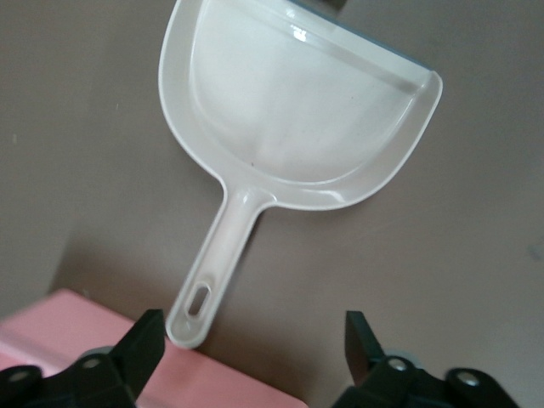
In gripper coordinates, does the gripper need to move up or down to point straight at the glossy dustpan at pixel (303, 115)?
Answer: up
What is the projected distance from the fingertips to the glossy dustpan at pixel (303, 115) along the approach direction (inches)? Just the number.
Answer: 6.0
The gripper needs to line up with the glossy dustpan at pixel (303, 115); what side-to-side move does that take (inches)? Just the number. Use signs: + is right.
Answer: 1.4
